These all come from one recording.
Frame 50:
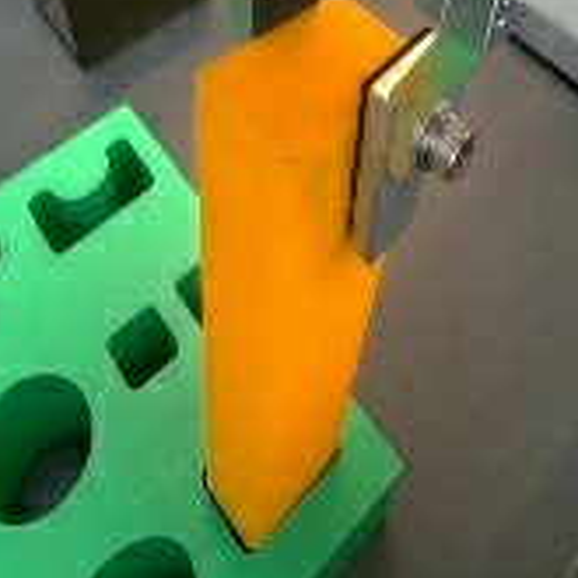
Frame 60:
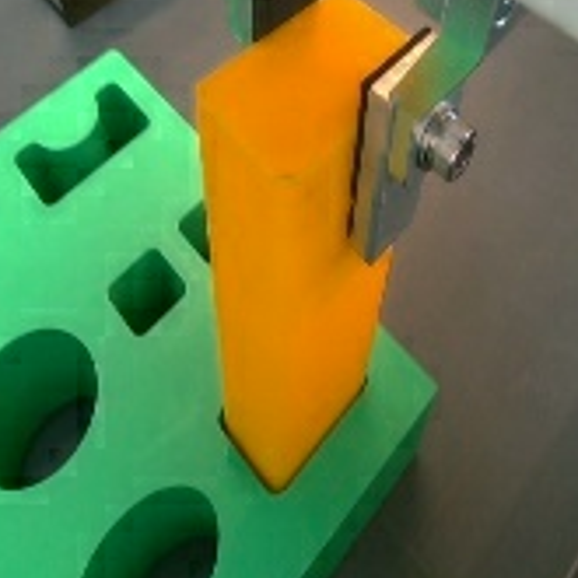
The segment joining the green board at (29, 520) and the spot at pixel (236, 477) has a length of 7.6 cm.
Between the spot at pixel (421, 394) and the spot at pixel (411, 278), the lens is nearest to the spot at pixel (421, 394).
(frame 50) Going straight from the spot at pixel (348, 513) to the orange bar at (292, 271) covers 12.3 cm.
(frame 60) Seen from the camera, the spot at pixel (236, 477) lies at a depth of 20.5 cm.
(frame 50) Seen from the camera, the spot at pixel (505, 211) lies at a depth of 36.5 cm.
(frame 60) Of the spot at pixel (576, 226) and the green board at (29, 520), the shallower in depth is the green board at (29, 520).
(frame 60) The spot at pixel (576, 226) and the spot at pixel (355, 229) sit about 23.3 cm from each other.
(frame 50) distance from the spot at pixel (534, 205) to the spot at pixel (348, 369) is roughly 23.8 cm
